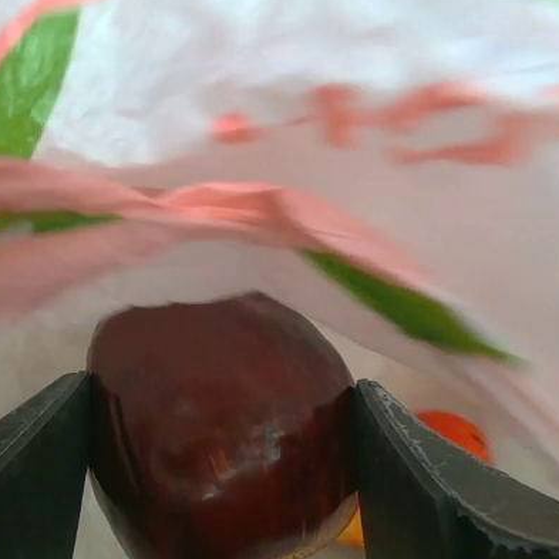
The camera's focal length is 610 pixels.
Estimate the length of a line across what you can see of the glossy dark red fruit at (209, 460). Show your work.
Physical size: about 5.6 cm
Endpoints: (90, 464), (351, 456)
Size in pixels = sqrt((351 - 90)^2 + (464 - 456)^2) = 261 px
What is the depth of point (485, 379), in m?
0.243
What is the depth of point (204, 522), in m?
0.112
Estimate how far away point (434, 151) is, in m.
0.286
